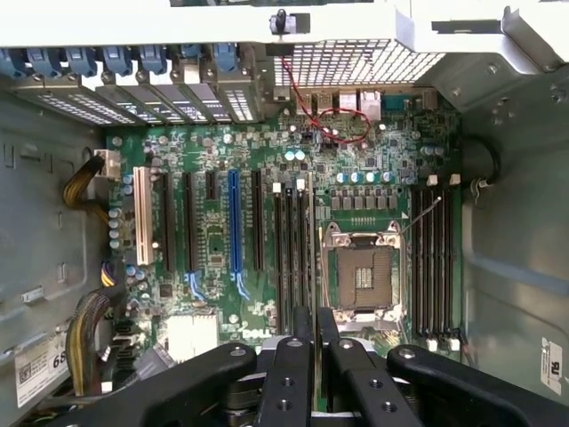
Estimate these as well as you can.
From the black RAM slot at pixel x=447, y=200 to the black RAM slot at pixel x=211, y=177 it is 21.3cm.
